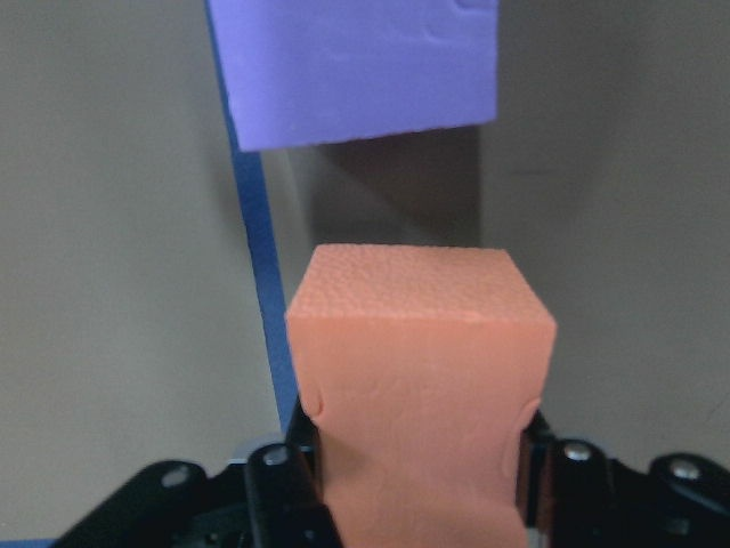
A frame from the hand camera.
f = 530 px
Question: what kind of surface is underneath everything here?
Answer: a plain greyish surface

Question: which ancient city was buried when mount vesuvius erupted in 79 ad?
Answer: pompeii was buried by the eruption, along with nearby herculaneum.

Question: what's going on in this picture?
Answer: a black gripper is holding an orange foam-like block, with a purple block just beyond it and strips of blue tape below.

Question: Of the orange block @ (418, 364) and the purple block @ (359, 67), which one is farther from the camera?
Answer: The orange block

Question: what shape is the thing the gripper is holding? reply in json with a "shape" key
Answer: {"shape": "rectangular block"}

